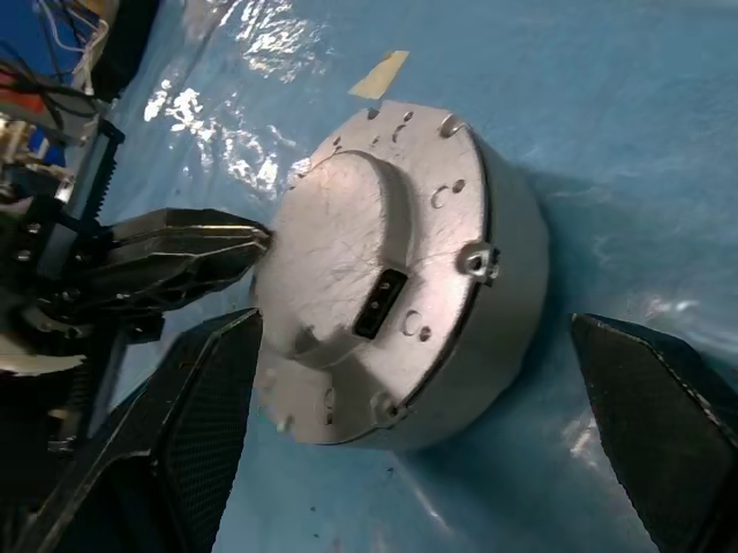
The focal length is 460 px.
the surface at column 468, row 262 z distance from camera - 87 mm.
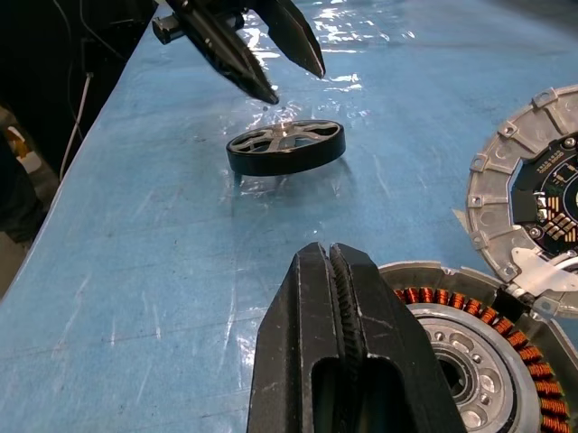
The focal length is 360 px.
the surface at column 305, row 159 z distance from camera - 216 mm.
